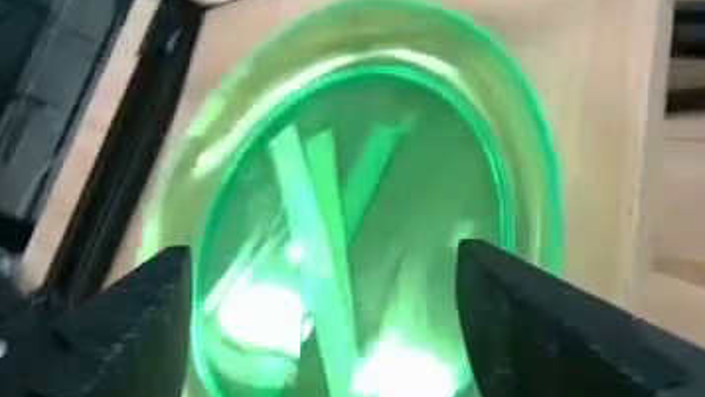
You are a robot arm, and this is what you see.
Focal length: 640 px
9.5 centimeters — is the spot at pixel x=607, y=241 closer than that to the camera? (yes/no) no
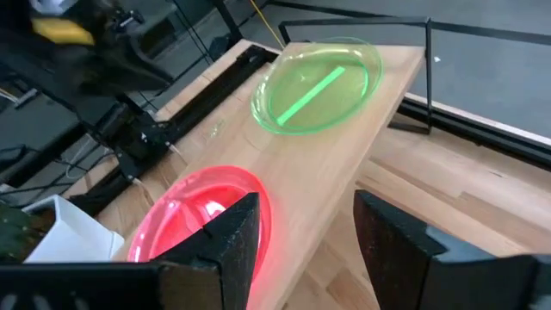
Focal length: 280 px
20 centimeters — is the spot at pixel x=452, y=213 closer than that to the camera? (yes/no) no
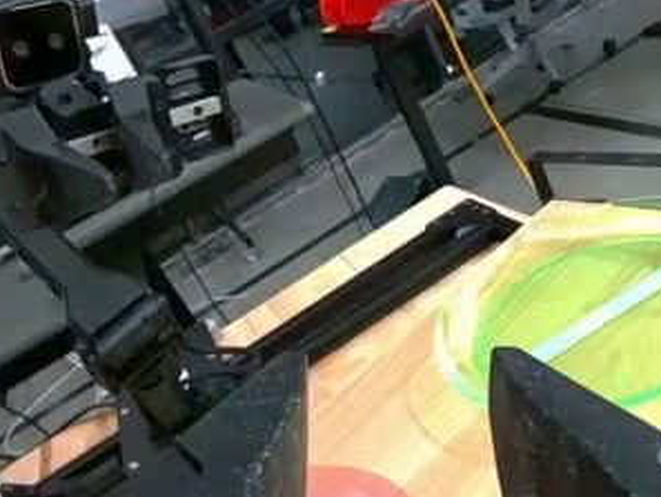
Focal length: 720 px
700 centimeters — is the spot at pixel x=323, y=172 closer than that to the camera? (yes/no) yes
